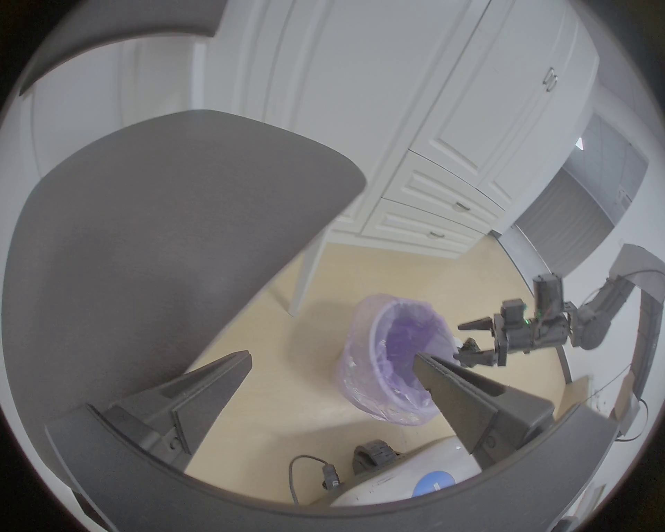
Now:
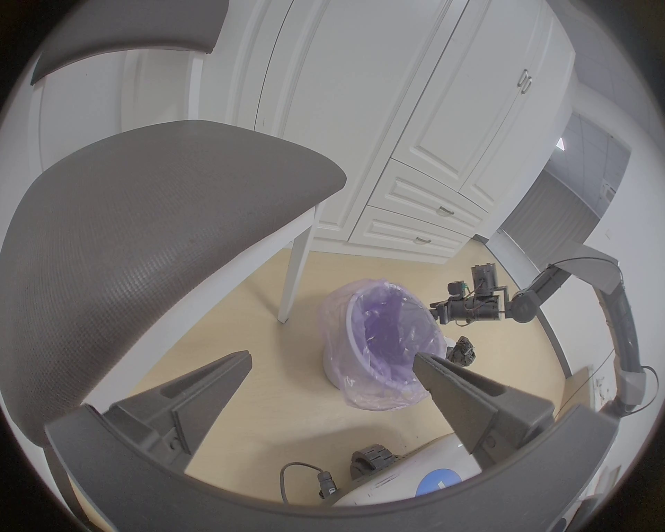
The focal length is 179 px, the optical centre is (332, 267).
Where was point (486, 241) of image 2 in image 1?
[499, 236]
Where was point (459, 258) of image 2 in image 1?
[471, 253]
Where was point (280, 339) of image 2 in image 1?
[289, 332]
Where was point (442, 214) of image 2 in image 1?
[458, 209]
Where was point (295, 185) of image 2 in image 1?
[314, 200]
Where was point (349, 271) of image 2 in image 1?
[360, 264]
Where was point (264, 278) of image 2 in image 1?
hidden
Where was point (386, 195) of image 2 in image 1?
[401, 188]
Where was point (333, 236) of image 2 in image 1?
[345, 228]
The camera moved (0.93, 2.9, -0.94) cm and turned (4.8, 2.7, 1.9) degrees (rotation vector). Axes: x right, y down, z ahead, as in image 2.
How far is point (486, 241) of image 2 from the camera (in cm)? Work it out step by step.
Same point in image 1: (499, 236)
Lens distortion: too large to triangulate
Estimated depth ≈ 199.0 cm
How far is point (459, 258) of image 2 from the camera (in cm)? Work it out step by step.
Same point in image 1: (471, 253)
Lens distortion: too large to triangulate
Estimated depth ≈ 130.3 cm
